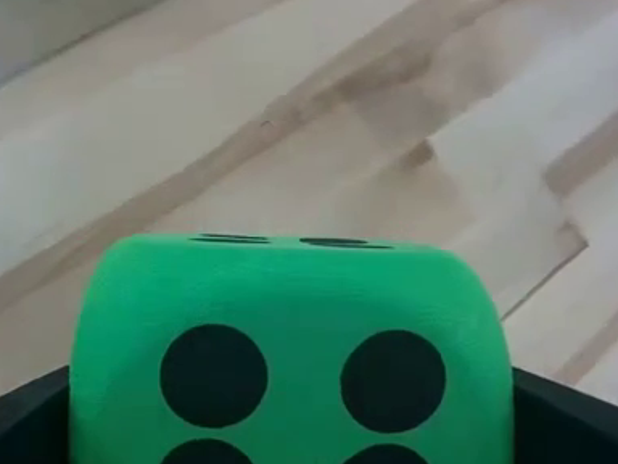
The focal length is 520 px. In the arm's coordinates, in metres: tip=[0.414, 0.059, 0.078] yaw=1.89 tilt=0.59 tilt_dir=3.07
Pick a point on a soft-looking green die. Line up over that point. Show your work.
Soft-looking green die: at (290, 369)
Where the gripper would land: (287, 377)
Error right in the picture ≈ -0.008 m
Error up in the picture ≈ 0.001 m
Picture right, in the arm's axes = (cos(yaw), sin(yaw)) = (cos(1.89), sin(1.89)) = (-0.314, 0.949)
Picture up, in the arm's axes = (-sin(yaw), cos(yaw)) = (-0.949, -0.314)
Move = error right · picture right + error up · picture up = -0.008 · (-0.314, 0.949) + 0.001 · (-0.949, -0.314) = (0.002, -0.008) m
New position = tip + move = (0.414, 0.059) + (0.002, -0.008) = (0.416, 0.051) m
Distance to move = √(0.002² + (-0.008)²) = 0.008 m
Lined up before moving (within 0.02 m)? 0.008 < 0.02, so yes
